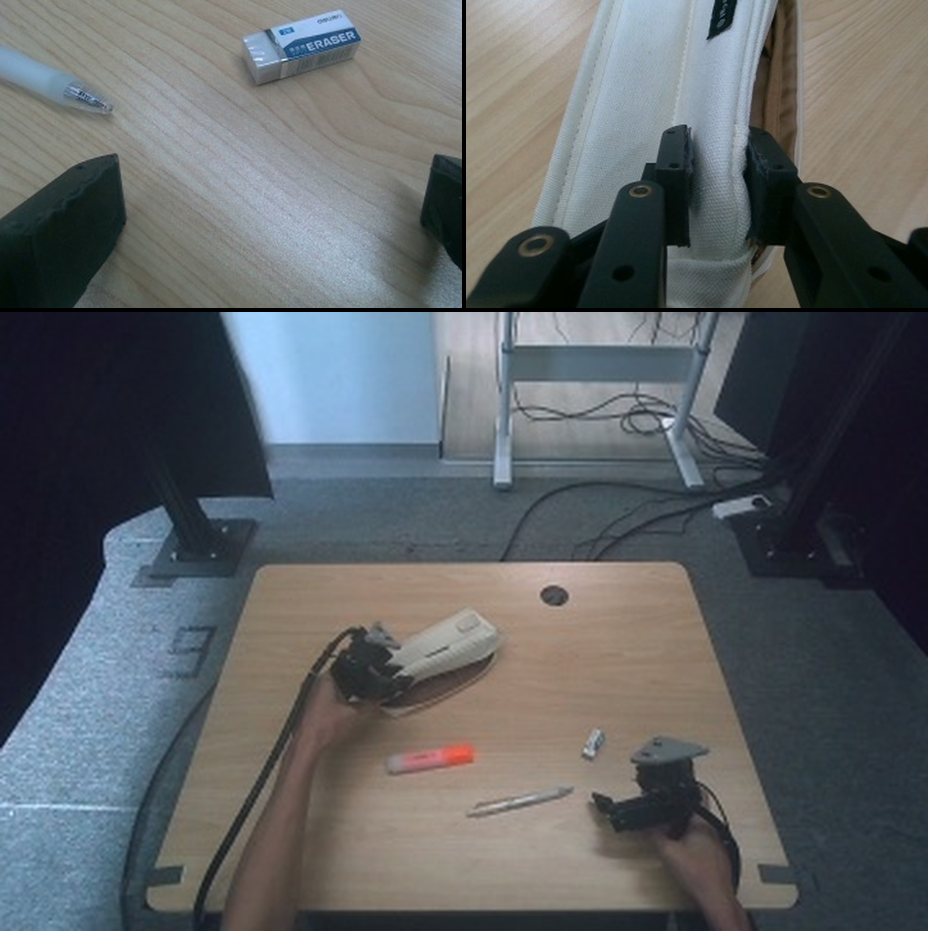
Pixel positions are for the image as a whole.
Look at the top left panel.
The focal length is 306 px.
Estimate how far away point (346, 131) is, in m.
0.111
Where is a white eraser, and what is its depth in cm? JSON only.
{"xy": [302, 46], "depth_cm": 11.4}
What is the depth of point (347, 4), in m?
0.140
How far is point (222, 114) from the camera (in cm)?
11.4
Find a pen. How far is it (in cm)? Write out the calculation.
Position in the image: (26, 69)
Opposite edges: (22, 87), (34, 60)
Size in pixels = sqrt((34 - 22)**2 + (87 - 60)**2) = 30 px
True size ~ 1.1 cm
Distance from the camera = focal length * true size / size in pixels = 306 * 1.1 / 30 = 11.2 cm
